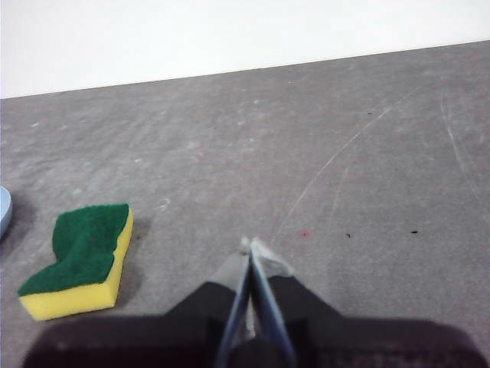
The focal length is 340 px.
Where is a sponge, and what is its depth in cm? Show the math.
Position in the image: (81, 258)
Edge pixels: (62, 317), (88, 206)
Apparent size = √((88 − 62)² + (317 − 206)²) = 114 px
Physical size ≈ 10.0 cm
Depth = focal length × physical size / apparent size = 340 × 10.0 / 114 = 29.8 cm
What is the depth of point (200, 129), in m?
0.53
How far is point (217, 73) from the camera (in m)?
0.77
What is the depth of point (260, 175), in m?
0.40
